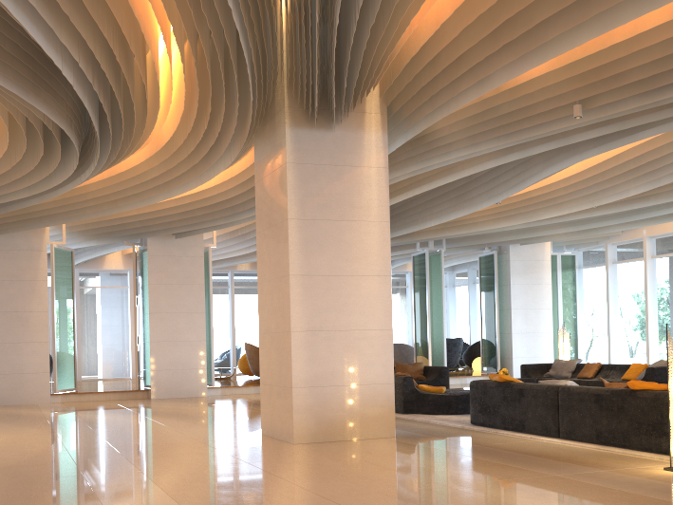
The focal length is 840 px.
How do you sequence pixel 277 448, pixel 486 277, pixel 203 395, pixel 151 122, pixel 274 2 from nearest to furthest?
pixel 274 2 → pixel 277 448 → pixel 151 122 → pixel 203 395 → pixel 486 277

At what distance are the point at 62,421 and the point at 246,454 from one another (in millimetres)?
5534

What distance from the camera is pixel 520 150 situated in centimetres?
1138

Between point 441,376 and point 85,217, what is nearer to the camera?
point 85,217

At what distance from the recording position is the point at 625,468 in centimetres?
694

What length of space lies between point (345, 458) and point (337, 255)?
8.43 feet

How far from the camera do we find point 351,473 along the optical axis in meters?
7.00

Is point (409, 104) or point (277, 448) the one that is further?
point (409, 104)

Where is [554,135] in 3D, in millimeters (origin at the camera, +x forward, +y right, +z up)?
(10863, 2738, 1457)

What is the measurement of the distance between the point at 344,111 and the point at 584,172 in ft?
21.6

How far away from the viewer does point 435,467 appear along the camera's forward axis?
722 cm

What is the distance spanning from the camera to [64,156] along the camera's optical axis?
469 inches

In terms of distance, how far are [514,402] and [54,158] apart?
6.86 metres

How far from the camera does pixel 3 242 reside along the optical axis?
57.4 feet

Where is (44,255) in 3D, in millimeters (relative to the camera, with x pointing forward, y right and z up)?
(17791, -6210, -69)

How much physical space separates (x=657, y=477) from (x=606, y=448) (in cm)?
169

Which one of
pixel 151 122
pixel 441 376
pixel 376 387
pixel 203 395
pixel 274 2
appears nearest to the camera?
pixel 274 2

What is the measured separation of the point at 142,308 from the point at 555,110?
11.8m

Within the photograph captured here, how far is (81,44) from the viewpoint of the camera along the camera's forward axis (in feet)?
24.8

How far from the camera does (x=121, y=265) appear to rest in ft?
82.4

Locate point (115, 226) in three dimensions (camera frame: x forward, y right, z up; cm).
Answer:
(1817, -477, 56)

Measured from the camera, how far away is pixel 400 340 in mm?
28838
